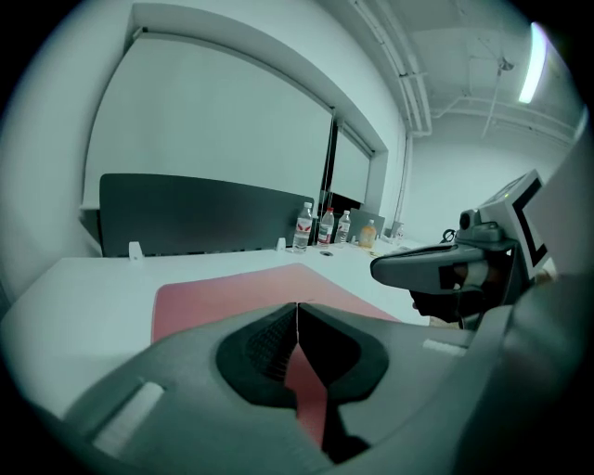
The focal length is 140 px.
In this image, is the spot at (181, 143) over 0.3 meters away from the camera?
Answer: yes
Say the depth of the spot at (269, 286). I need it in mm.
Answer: 342 millimeters
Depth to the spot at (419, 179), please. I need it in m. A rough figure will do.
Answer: 1.90 meters
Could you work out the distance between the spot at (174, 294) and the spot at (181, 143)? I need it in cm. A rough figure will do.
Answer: 55 centimeters
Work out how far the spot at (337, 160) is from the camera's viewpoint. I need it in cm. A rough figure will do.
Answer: 104 centimeters
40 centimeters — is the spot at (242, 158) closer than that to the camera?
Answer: no
